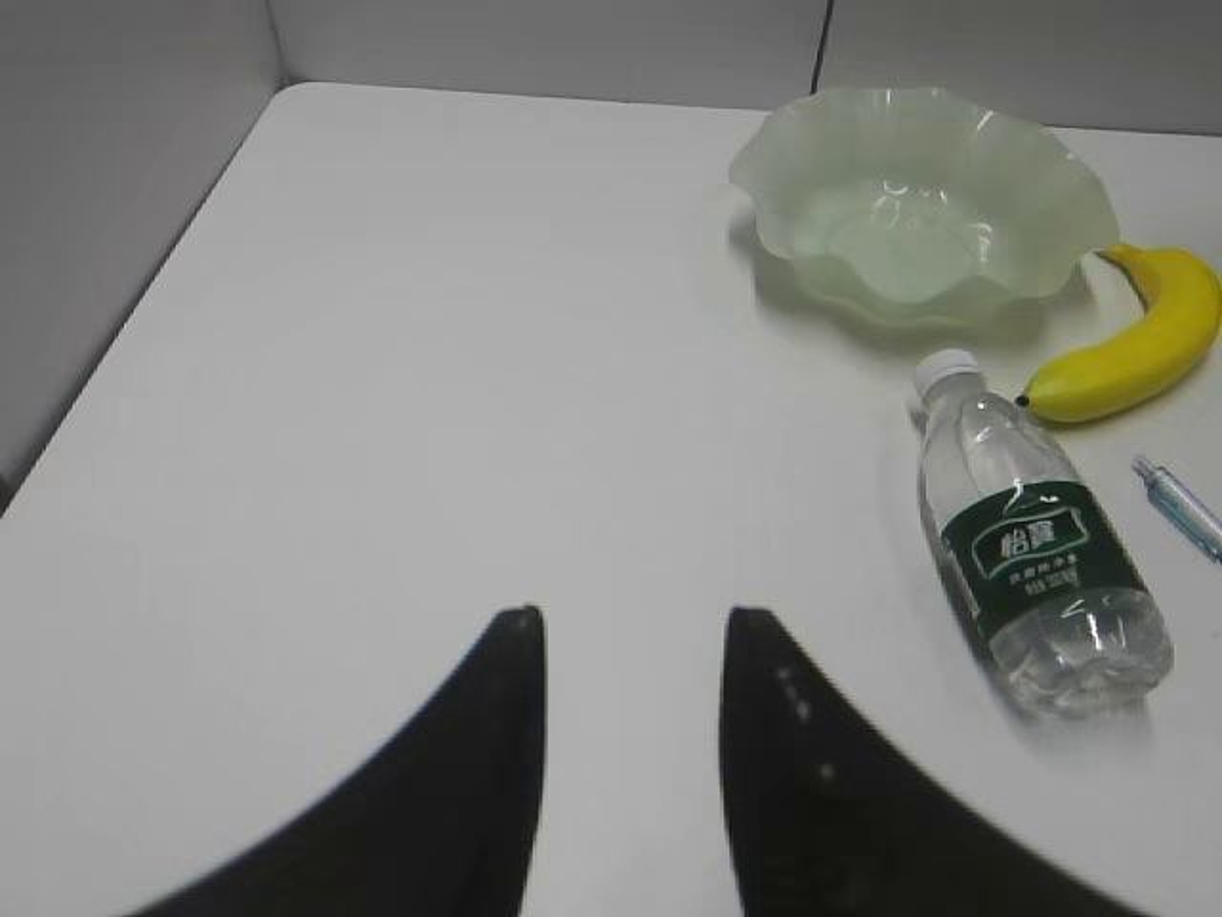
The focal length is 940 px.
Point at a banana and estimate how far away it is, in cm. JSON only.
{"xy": [1100, 381], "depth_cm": 47.3}
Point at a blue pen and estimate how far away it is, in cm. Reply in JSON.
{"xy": [1169, 495], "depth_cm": 45.4}
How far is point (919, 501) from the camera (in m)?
0.45
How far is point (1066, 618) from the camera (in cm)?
35.2
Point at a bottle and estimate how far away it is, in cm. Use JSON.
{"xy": [1066, 619], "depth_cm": 35.2}
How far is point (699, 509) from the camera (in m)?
0.44
